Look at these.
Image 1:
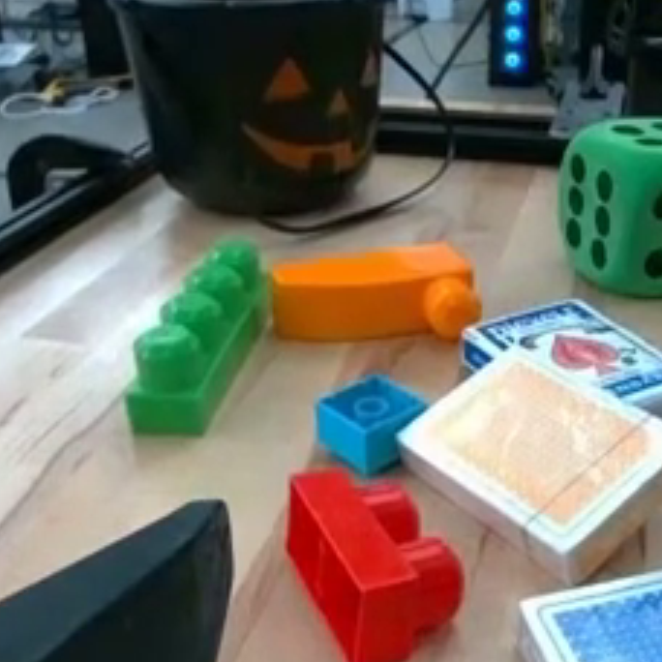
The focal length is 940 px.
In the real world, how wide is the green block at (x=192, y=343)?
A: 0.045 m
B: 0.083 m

A

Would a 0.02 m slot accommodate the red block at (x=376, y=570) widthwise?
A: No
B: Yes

A

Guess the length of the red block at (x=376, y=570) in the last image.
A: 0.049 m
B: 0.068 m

B

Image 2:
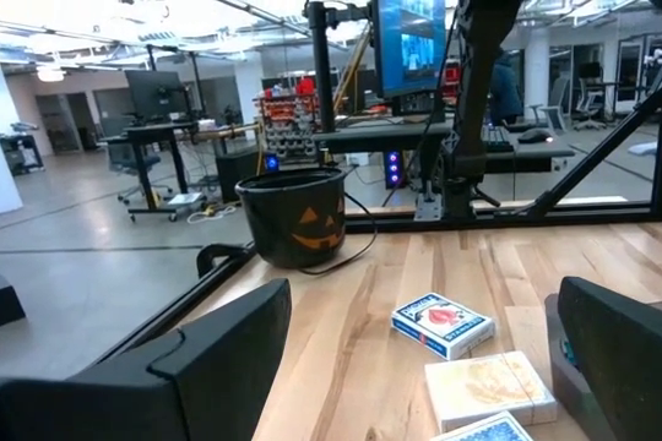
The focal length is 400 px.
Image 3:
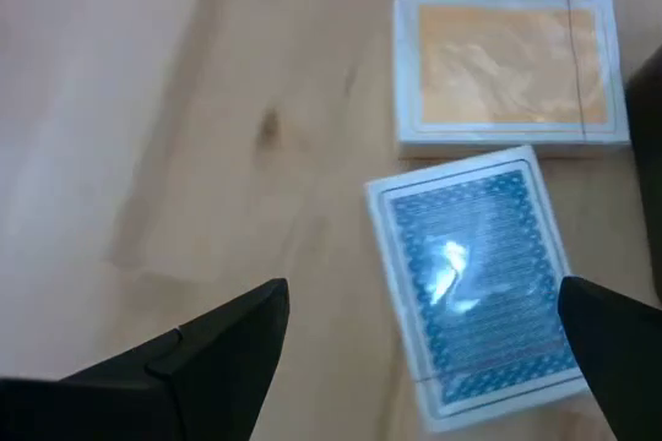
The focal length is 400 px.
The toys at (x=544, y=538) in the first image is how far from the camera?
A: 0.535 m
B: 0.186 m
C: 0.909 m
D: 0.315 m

D

